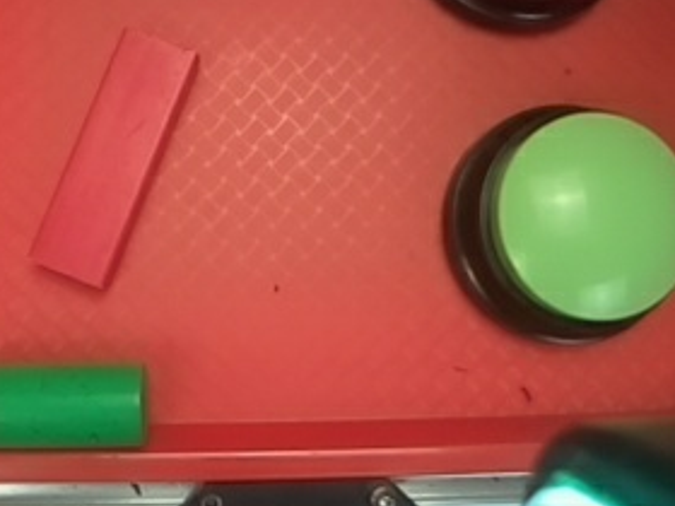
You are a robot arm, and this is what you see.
<question>I'd like the distance from the camera to point (61, 150).</question>
<answer>~11.0 inches</answer>
<question>Please determine how far apart the green button located at (591, 213) and the green cylinder located at (56, 406) are.</question>
<answer>~7.3 inches</answer>
<question>Tell me the distance between the camera and the green cylinder located at (56, 406).</question>
<answer>~9.8 inches</answer>
<question>How far does the green button located at (591, 213) lie from the point of view of this shot?</question>
<answer>~10.6 inches</answer>
<question>Are the camera and the red rectangular block located at (116, 153) more than 24 inches apart? (Y/N)</question>
<answer>N</answer>
